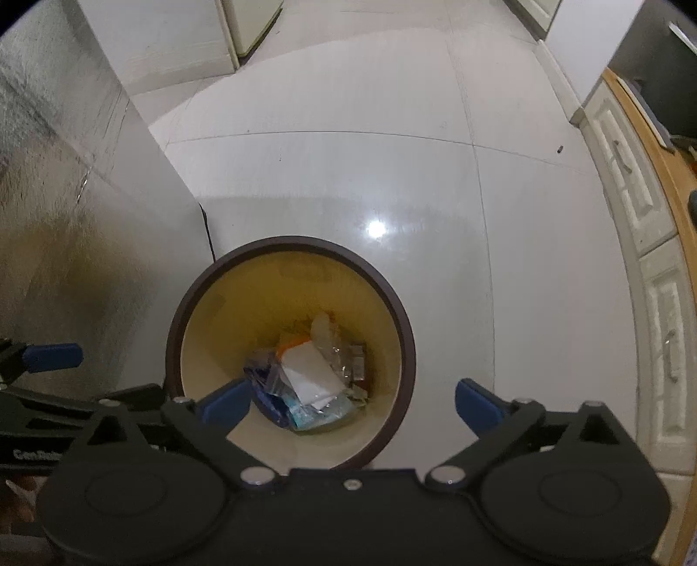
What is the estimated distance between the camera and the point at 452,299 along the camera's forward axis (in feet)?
1.864

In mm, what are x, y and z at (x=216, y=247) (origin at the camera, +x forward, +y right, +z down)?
(605, -282, -110)

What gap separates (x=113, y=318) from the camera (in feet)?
1.075

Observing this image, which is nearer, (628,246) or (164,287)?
(164,287)

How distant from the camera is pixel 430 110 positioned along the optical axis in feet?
2.320

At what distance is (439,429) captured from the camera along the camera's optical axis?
50.4 centimetres

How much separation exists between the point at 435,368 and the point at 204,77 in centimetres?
107.0

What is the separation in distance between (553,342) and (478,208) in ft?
1.027

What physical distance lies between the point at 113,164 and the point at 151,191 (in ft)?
0.336

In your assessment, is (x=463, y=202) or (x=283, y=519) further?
(x=463, y=202)

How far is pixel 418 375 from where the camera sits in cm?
53.1

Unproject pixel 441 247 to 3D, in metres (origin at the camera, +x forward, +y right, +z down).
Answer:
(0.597, 0.163, -0.103)

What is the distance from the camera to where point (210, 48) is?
668mm

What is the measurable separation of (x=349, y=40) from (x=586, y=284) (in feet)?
3.320

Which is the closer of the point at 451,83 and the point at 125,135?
the point at 125,135

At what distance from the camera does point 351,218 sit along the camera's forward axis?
615 millimetres

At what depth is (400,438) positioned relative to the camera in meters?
0.501

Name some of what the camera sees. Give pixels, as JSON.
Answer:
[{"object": "tall silver textured panel", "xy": [56, 196]}]
